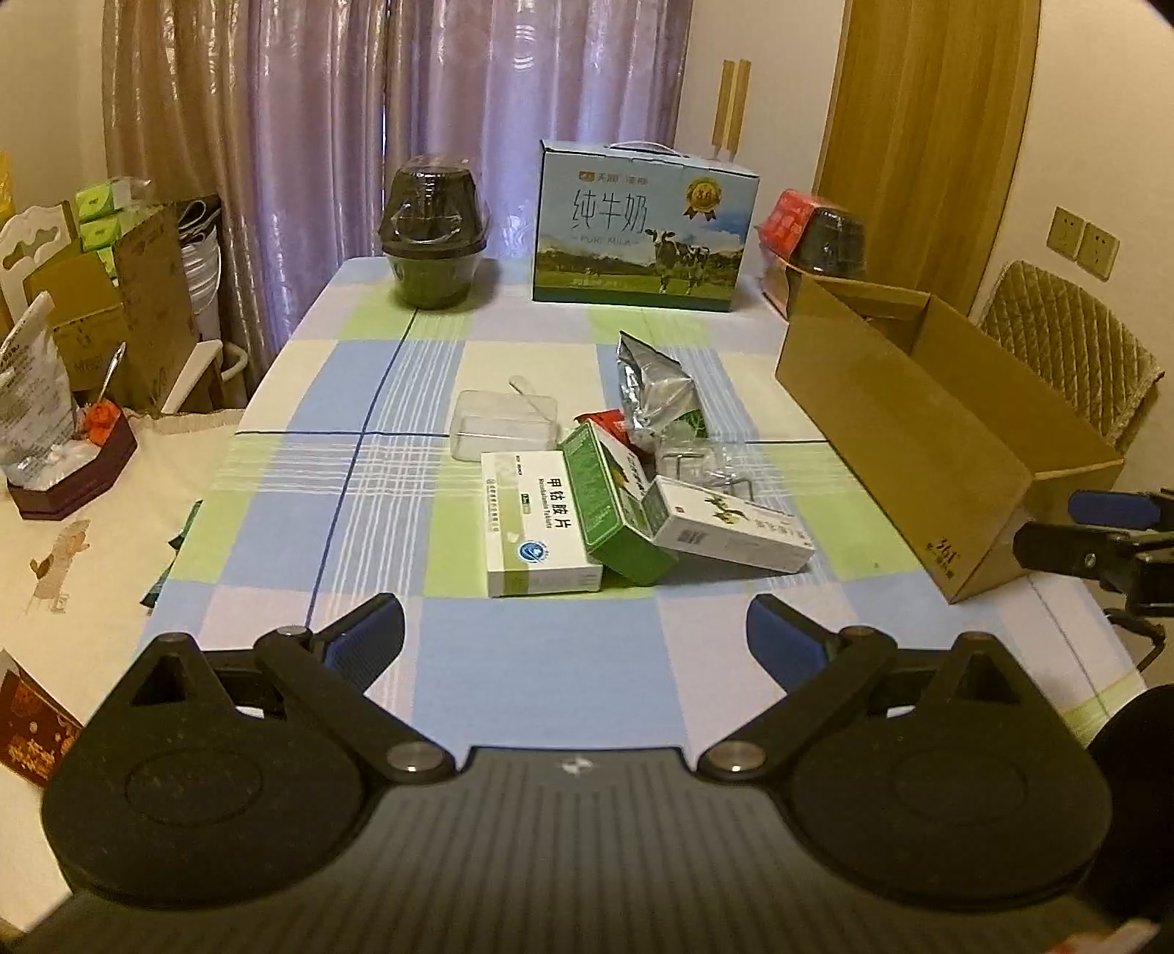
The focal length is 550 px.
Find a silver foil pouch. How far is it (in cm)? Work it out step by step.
Location: (657, 393)
Opposite edges: (620, 397), (692, 378)
Size in pixels = √((692 - 620)² + (397 - 378)²) = 74 px
True size ≈ 6.7 cm
Depth = focal length × true size / size in pixels = 550 × 6.7 / 74 = 49.8 cm
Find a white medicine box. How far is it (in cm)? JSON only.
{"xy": [534, 523], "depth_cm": 35.6}
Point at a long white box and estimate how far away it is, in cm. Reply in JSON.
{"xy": [731, 525], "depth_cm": 33.2}
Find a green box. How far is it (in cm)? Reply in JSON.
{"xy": [613, 503], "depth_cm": 33.2}
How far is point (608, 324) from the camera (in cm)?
65.6
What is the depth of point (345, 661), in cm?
10.4
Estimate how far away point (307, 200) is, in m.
1.344
